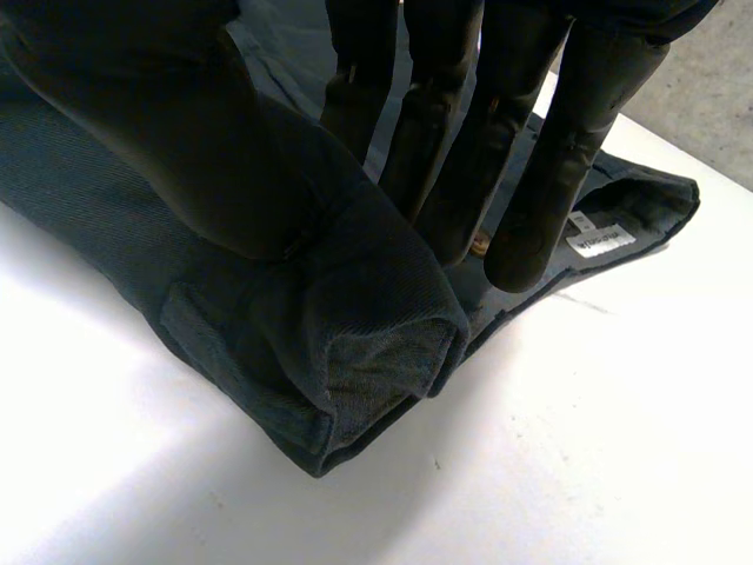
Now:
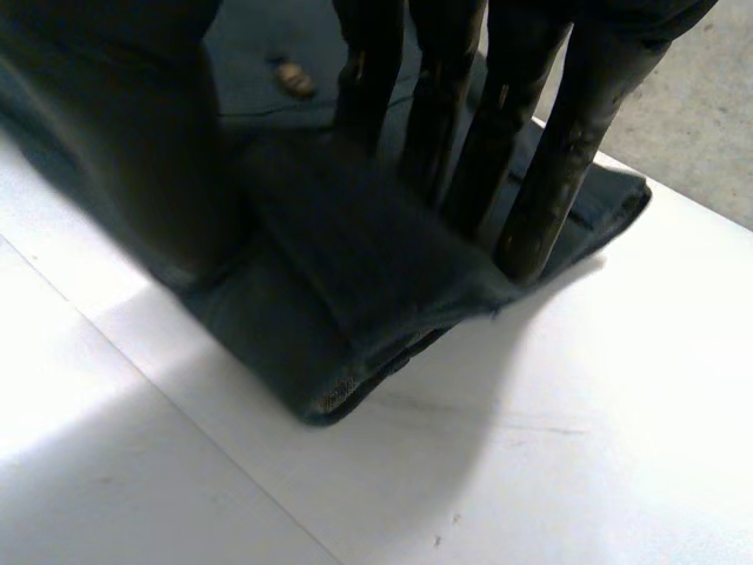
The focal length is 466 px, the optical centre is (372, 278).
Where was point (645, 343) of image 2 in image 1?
[726, 308]
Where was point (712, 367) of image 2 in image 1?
out of view
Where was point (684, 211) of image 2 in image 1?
out of view
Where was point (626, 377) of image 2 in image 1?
[710, 322]
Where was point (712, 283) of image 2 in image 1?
out of view
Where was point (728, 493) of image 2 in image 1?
out of view
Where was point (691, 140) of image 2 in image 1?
out of view
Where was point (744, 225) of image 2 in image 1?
out of view
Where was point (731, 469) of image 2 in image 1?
out of view
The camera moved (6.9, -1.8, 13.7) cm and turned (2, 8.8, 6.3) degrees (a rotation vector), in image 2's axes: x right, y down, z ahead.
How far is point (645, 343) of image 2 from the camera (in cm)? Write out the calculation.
Same point in image 1: (726, 308)
Lens distortion: small
With the camera's turn undone = (726, 308) rotated by (-2, -8.8, -6.3) degrees = (627, 289)
Disparity in y = 289 − 343 = -54 px
Pixels from centre = 289 − 278 = 11 px
Depth = (focal length × move down − pixels from centre × move ahead) / disparity = (466 × (-1.8) − 11 × 13.7) / (-54) = (-838.8 − 150.7) / (-54) = -989.5 / (-54) = 18.3 cm
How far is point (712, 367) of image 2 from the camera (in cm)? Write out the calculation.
Same point in image 1: out of view, so can't triangulate
Depth ≈ 18.9 cm
